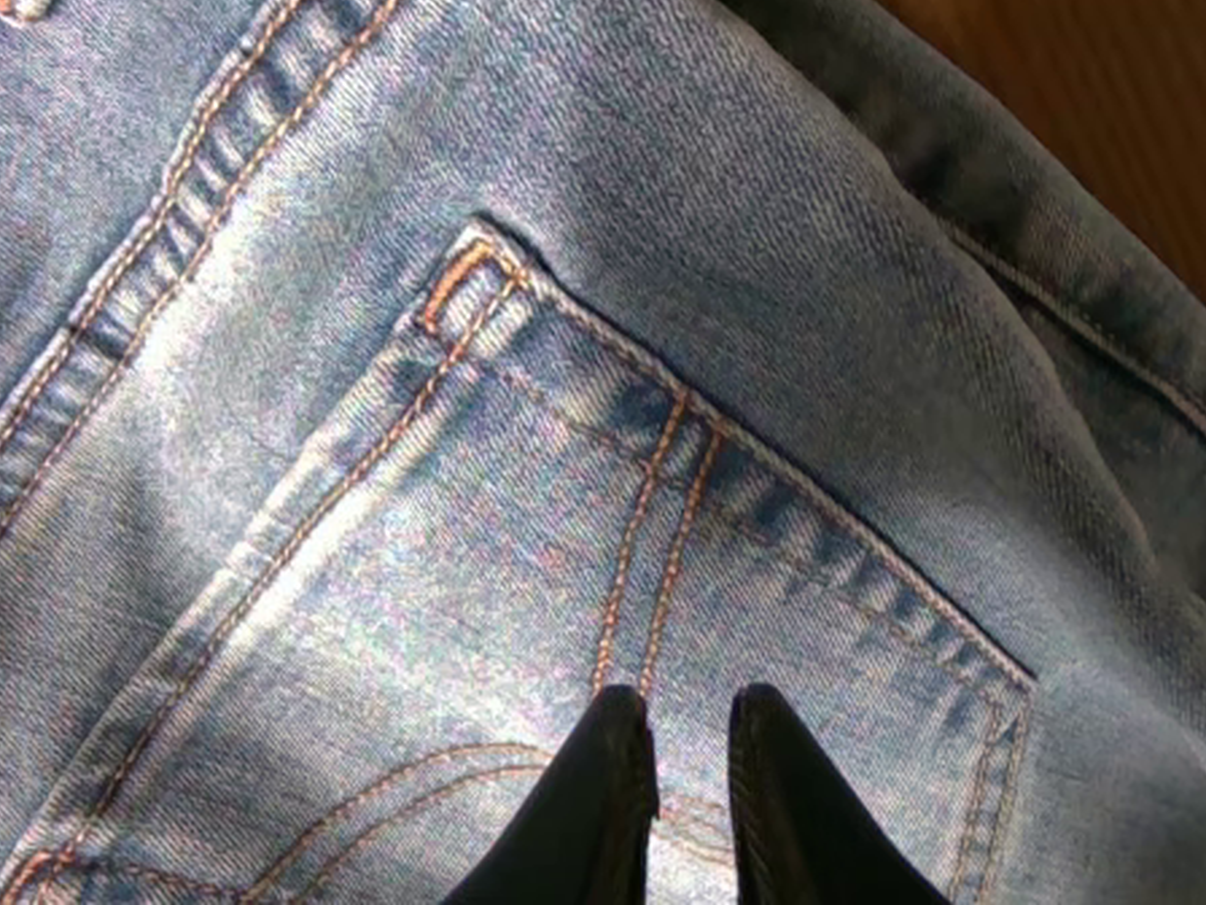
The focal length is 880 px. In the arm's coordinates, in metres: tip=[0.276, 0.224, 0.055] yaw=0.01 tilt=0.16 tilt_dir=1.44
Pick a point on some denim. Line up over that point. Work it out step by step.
Denim: at (488, 335)
Spot straight below the gripper: (681, 607)
Offset right in the picture ~ -0.023 m
Offset up in the picture ~ 0.040 m
Picture right, in the arm's axes = (cos(yaw), sin(yaw)) = (cos(0.01), sin(0.01)) = (1.000, 0.010)
Picture up, in the arm's axes = (-sin(yaw), cos(yaw)) = (-0.010, 1.000)
Move = offset right * picture right + offset up * picture up = -0.023 * (1.000, 0.010) + 0.040 * (-0.010, 1.000) = (-0.023, 0.040) m
Goal = tip + move = (0.276, 0.224) + (-0.023, 0.040) = (0.253, 0.264) m
Distance to move = sqrt((-0.023)**2 + 0.040**2) = 0.046 m
Lined up already (within 0.02 m)? 0.046 >= 0.02, so no
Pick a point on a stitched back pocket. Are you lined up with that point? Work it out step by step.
Stitched back pocket: at (531, 540)
Spot straight below the gripper: (681, 607)
Offset right in the picture ~ -0.020 m
Offset up in the picture ~ 0.011 m
Picture right, in the arm's axes = (cos(yaw), sin(yaw)) = (cos(0.01), sin(0.01)) = (1.000, 0.010)
Picture up, in the arm's axes = (-sin(yaw), cos(yaw)) = (-0.010, 1.000)
Move = offset right * picture right + offset up * picture up = -0.020 * (1.000, 0.010) + 0.011 * (-0.010, 1.000) = (-0.020, 0.011) m
Goal = tip + move = (0.276, 0.224) + (-0.020, 0.011) = (0.256, 0.235) m
Distance to move = sqrt((-0.020)**2 + 0.011**2) = 0.023 m
Lined up (within 0.02 m)? 0.023 >= 0.02, so no
